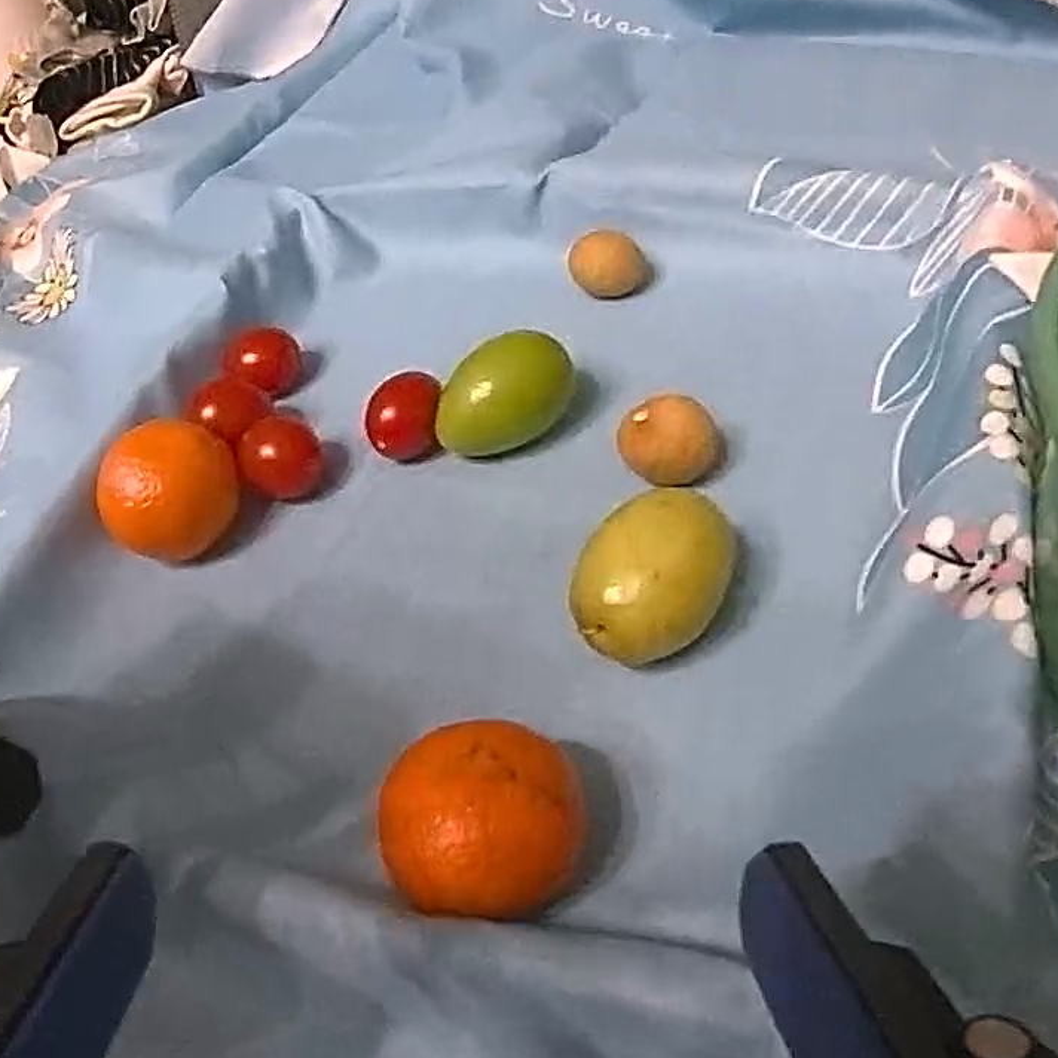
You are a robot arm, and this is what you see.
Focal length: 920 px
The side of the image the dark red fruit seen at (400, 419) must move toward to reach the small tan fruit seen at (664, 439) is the right.
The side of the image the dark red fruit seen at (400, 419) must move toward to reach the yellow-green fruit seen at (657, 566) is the right.
